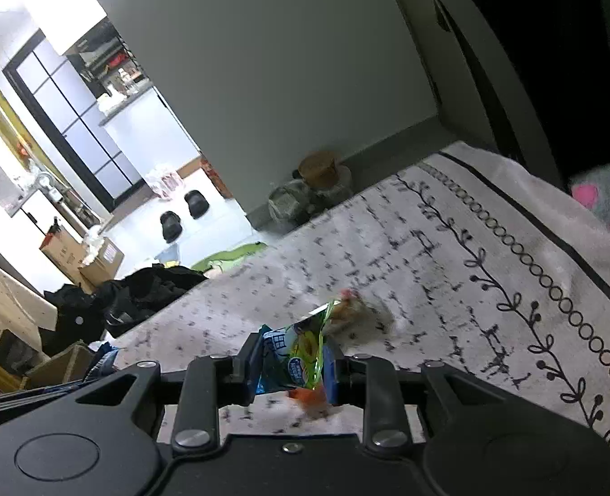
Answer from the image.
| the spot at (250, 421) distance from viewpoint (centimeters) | 22.9 |
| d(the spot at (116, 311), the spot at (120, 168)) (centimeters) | 226.9 |
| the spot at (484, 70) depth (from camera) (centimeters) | 21.1 |
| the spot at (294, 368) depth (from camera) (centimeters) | 12.9 |
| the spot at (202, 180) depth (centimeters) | 212.8 |
